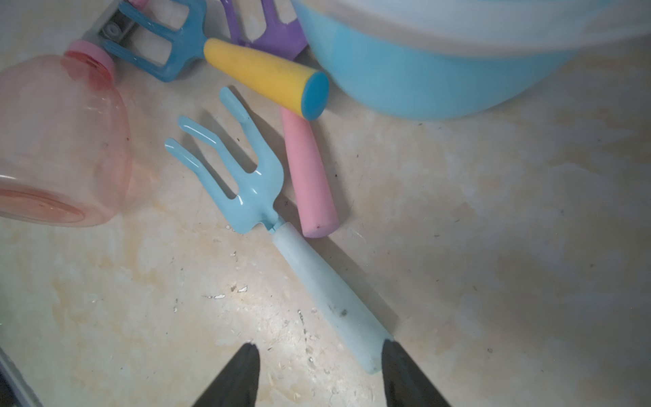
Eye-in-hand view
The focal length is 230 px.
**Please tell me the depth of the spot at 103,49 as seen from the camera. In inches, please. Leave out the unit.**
7.8

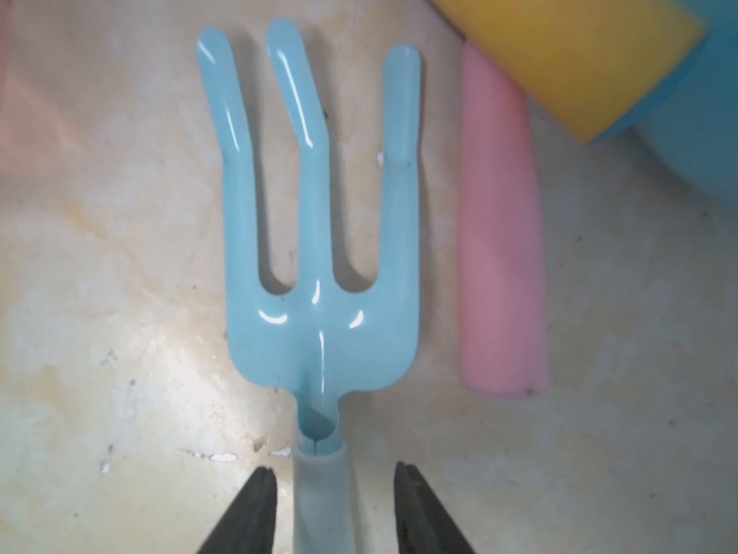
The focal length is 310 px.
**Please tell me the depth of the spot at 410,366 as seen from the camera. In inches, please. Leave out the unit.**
4.2

